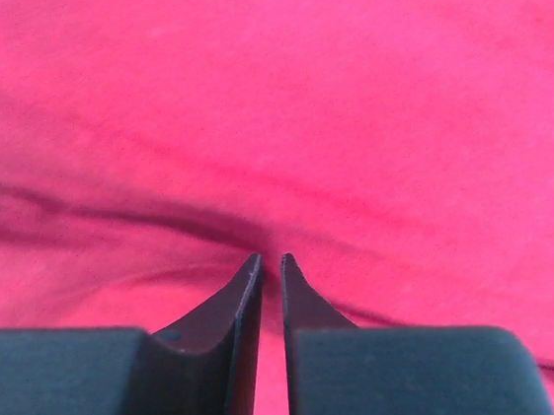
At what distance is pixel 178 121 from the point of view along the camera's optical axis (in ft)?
0.458

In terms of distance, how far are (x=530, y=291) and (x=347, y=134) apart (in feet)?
0.420

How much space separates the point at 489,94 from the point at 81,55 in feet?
0.507

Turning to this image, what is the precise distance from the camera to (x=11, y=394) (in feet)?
0.103

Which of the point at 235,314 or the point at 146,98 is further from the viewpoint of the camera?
the point at 146,98

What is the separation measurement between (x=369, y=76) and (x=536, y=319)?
0.155m

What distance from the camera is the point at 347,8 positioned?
13.9cm

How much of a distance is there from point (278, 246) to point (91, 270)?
0.246ft

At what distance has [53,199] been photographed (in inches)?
5.68

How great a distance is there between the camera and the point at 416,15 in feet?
0.470

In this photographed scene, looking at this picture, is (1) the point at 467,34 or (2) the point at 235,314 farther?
(1) the point at 467,34

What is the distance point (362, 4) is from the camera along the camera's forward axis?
5.50 inches

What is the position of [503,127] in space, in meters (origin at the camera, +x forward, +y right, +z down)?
(0.160, 0.095, -0.034)

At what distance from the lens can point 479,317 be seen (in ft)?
0.625

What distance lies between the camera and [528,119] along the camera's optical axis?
162 mm

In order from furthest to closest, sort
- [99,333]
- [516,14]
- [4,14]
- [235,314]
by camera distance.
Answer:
1. [516,14]
2. [4,14]
3. [235,314]
4. [99,333]

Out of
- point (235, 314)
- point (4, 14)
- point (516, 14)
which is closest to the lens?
point (235, 314)

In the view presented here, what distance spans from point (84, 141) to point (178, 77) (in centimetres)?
4.1

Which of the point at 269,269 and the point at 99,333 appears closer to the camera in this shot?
the point at 99,333

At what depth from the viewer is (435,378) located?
31 mm

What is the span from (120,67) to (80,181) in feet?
0.144

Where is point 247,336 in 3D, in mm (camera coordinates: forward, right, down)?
(106, -8, 36)

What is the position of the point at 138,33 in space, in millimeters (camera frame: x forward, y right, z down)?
(131, -46, -59)
